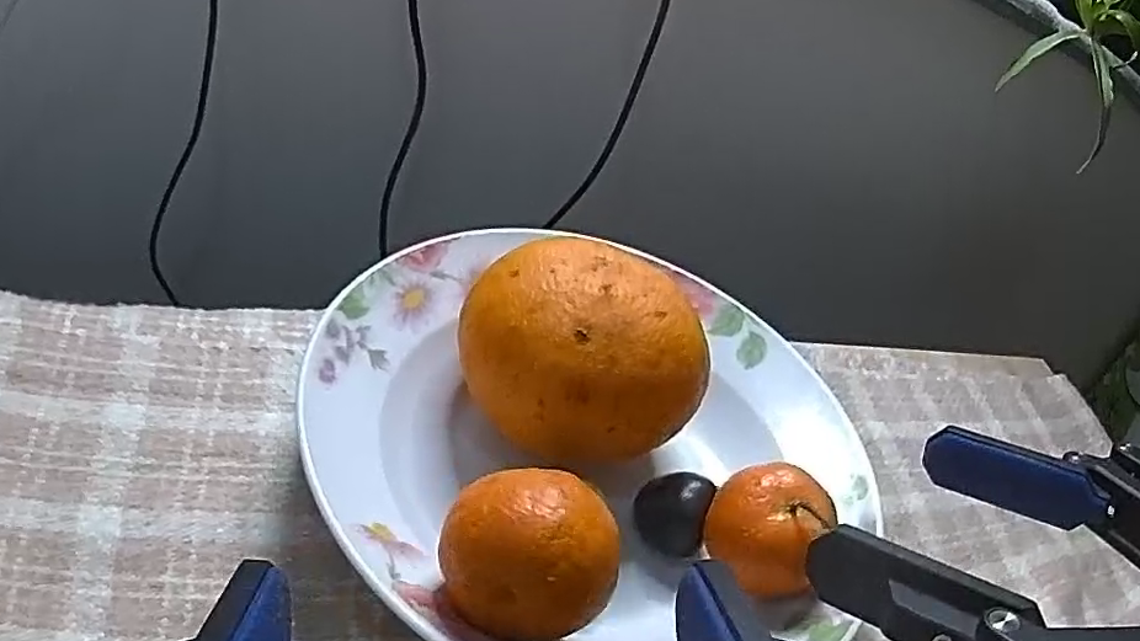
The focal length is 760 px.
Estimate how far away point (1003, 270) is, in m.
0.497
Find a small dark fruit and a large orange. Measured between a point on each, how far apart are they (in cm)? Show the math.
Small dark fruit: at (672, 506), depth: about 20.7 cm
Large orange: at (584, 351), depth: about 19.2 cm
Offset across the image: about 5.1 cm
Depth offset = 20.7 - 19.2 = 1.5 cm
Total distance = sqrt(offset across the image^2 + depth offset^2) = sqrt(5.1^2 + 1.5^2) = 5.3 cm
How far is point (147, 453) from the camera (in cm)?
20.2
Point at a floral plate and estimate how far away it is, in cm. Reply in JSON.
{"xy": [392, 428], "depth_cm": 21.1}
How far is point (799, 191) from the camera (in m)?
0.421
